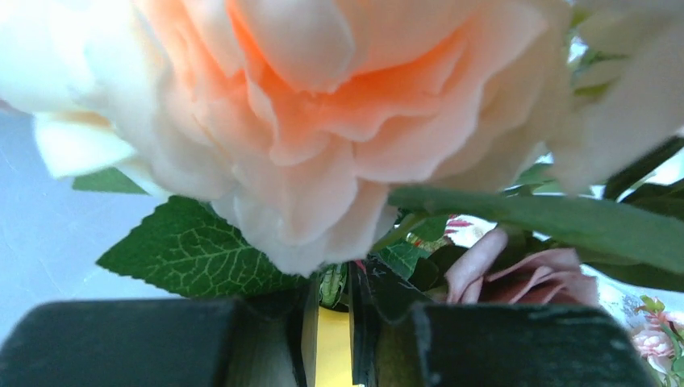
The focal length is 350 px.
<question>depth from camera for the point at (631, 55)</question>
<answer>around 60 mm</answer>
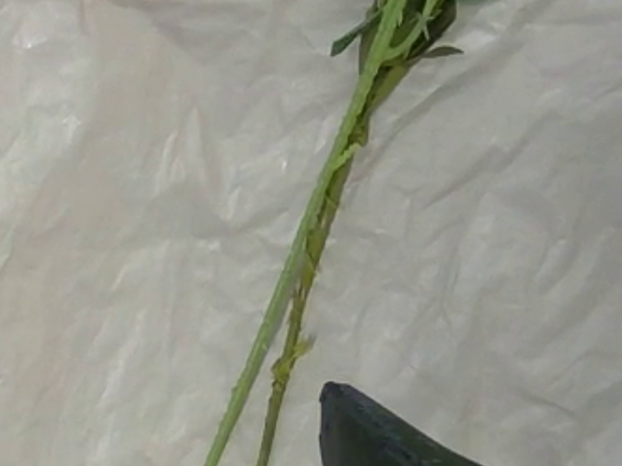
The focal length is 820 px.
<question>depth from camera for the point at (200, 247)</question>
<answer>around 412 mm</answer>
